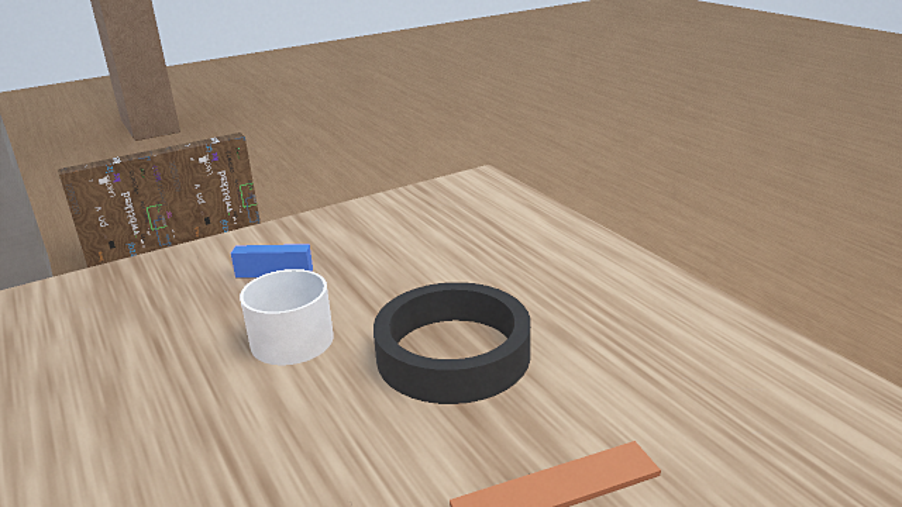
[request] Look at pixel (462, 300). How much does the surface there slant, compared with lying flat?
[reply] approximately 90 deg
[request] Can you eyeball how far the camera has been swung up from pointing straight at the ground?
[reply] approximately 62 deg
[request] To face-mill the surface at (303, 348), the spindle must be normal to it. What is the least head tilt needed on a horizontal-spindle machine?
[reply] approximately 0 deg
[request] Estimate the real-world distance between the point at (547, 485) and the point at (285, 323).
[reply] approximately 183 mm
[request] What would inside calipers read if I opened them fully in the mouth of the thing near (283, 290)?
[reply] approximately 50 mm
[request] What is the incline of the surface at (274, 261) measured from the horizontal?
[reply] approximately 90 deg
